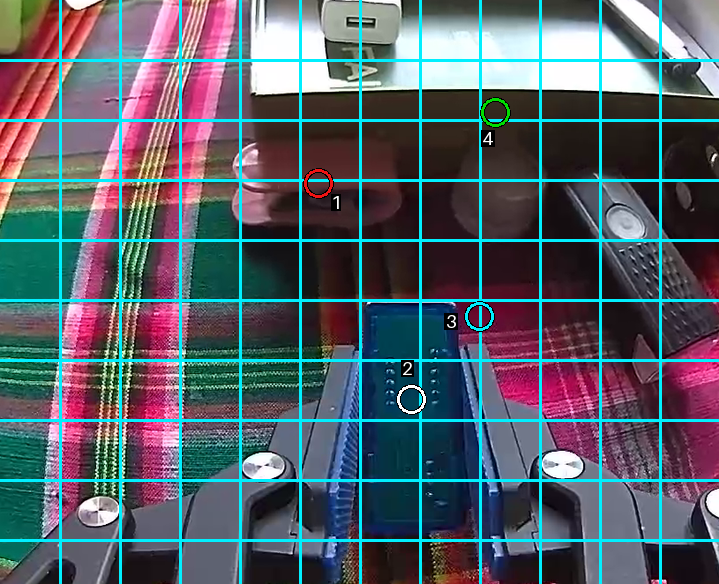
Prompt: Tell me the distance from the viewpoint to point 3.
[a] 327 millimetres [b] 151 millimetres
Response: b

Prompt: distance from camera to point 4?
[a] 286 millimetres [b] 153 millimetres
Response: b

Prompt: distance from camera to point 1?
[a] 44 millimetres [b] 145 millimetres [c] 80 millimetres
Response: b

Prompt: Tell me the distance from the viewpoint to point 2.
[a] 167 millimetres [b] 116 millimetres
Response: b

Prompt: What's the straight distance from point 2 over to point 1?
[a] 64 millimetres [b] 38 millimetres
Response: a

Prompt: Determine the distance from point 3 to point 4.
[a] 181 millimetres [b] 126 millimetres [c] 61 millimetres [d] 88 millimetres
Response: c

